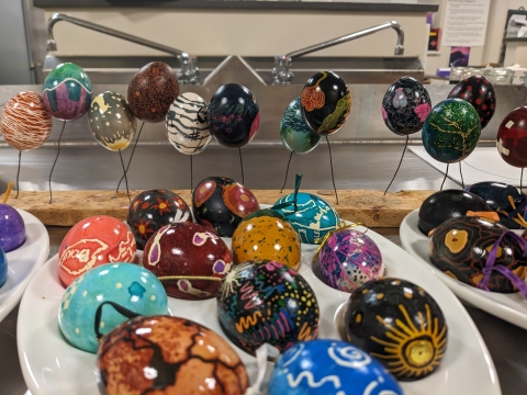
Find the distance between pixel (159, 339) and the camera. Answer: 0.294 m
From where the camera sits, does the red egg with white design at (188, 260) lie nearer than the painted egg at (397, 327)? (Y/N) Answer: N
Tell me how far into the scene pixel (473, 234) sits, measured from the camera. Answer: 0.387 m
